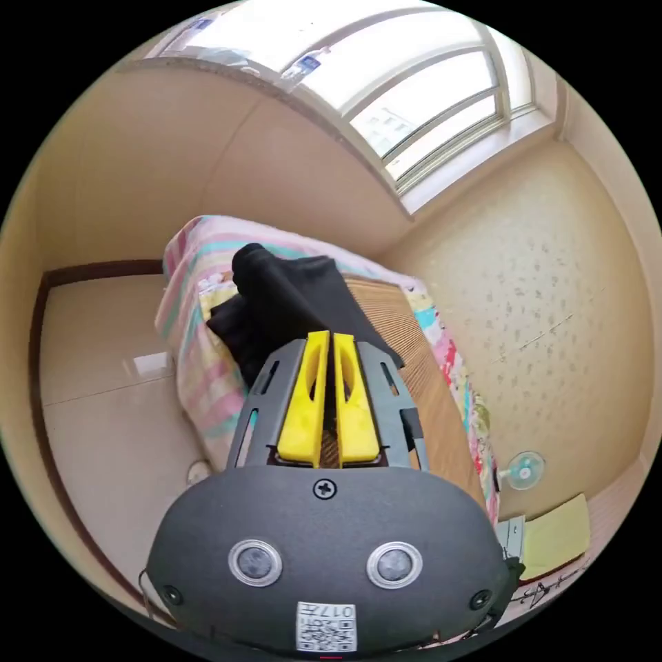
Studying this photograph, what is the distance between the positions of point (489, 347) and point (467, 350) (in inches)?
9.51

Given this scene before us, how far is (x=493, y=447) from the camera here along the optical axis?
5.082 ft

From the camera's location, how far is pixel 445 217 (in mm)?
1633

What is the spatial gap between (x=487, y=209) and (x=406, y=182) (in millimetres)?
899

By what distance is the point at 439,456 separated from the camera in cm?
68.2

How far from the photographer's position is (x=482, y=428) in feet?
4.384

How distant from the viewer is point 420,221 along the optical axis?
1.729 m

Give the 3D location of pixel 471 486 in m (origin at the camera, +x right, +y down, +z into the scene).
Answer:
(0.858, 0.928, 0.825)

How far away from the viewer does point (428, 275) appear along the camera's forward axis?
1.847 meters

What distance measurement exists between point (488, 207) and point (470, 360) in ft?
5.302

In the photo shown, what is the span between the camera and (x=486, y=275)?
1511 mm

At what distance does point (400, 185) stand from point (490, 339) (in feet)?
5.729

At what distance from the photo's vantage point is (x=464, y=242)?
1581mm

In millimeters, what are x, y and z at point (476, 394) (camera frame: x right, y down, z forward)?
(1457, 569, 1639)

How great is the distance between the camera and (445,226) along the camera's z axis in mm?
1656

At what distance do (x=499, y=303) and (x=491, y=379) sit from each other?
767mm

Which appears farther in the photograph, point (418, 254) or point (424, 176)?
point (418, 254)

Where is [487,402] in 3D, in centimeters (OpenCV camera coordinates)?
(160.2, 66.7, 160.3)

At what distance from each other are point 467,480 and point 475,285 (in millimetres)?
1688
